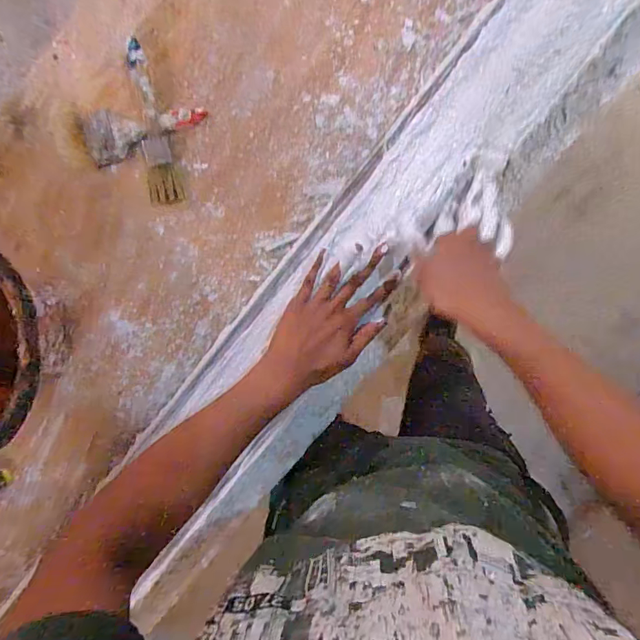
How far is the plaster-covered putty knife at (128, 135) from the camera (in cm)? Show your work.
Opposite edges: (89, 154), (206, 111)
Actual span parallel to the image plane ≈ 16.2 cm
Apparent span = √((206 − 89)² + (154 − 111)²) = 125 px
Focal length ≈ 440 px
Depth = focal length × actual span ÷ apparent span = 440 × 16.2 ÷ 125 = 57.0 cm
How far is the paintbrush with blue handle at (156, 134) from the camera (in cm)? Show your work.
Opposite edges: (128, 38), (170, 204)
Actual span parallel to the image plane ≈ 21.8 cm
Apparent span = √((170 − 128)² + (204 − 38)²) = 171 px
Depth = focal length × actual span ÷ apparent span = 440 × 21.8 ÷ 171 = 56.1 cm
